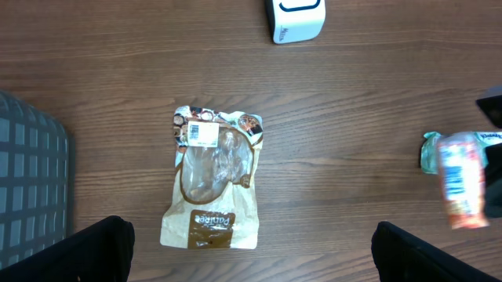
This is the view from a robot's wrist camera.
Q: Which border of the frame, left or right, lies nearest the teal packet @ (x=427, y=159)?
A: Right.
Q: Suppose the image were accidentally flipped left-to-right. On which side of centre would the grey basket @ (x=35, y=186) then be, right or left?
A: Right.
